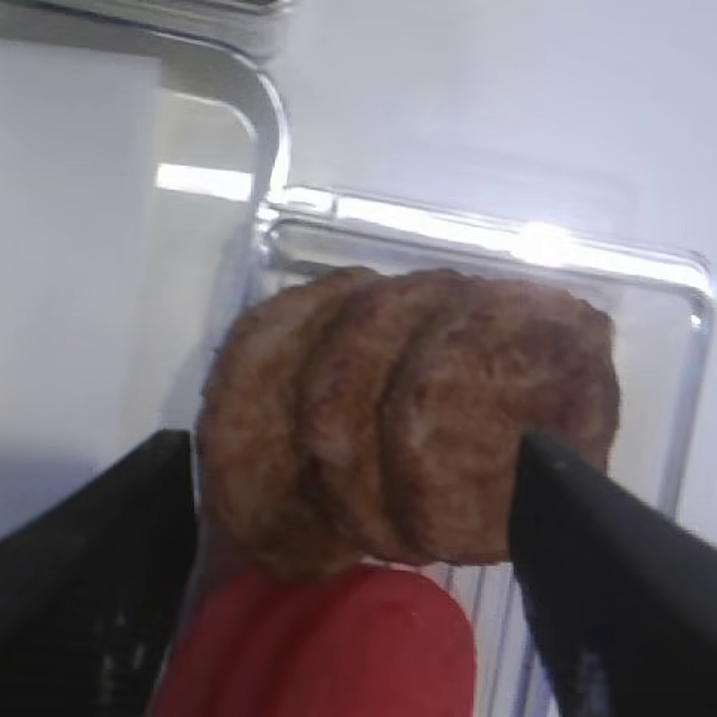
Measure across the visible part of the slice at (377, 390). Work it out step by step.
Actual span ≈ 7.5 cm
Edge pixels: (356, 541), (393, 278)
Span in pixels = √((393 - 356)² + (541 - 278)²) = 266 px
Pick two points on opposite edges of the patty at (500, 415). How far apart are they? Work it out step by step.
Actual span ≈ 8.2 cm
Edge pixels: (500, 281), (500, 560)
Span in pixels = 560 - 281 = 279 px
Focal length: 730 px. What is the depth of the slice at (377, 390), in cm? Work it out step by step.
Distance = focal length · actual span / span in pixels = 730 · 7.5 / 266 = 20.6 cm
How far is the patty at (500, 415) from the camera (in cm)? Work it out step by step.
Distance = focal length · actual span / span in pixels = 730 · 8.2 / 279 = 21.5 cm
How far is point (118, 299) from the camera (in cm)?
24.5
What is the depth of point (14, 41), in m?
0.241
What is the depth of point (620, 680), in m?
0.078
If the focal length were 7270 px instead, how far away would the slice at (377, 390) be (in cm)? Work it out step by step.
Distance = focal length · actual span / span in pixels = 7270 · 7.5 / 266 = 205.0 cm
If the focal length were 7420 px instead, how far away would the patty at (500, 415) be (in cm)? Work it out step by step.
Distance = focal length · actual span / span in pixels = 7420 · 8.2 / 279 = 218.1 cm
